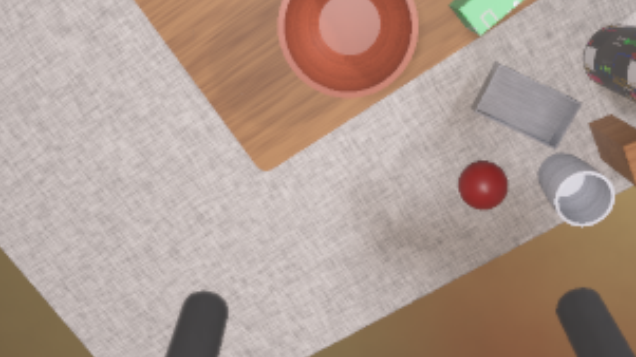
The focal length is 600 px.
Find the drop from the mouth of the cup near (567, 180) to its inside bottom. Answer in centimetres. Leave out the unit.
5.5
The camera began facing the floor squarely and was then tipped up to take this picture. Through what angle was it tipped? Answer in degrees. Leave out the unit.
20
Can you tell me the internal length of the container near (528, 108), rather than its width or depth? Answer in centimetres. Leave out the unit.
7.4
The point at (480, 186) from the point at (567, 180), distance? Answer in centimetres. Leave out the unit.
6.8
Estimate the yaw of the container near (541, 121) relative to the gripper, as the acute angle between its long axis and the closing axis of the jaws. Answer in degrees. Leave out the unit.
24
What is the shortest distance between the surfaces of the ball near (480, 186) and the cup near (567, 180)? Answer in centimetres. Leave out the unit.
2.9
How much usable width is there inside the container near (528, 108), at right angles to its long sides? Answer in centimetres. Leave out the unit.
4.1
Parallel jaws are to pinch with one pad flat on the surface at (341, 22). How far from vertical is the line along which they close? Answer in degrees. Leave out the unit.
0
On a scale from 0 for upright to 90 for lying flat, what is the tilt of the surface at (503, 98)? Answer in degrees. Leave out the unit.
90
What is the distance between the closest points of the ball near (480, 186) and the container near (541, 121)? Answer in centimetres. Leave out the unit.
3.2
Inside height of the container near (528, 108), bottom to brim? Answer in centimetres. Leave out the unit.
1.7
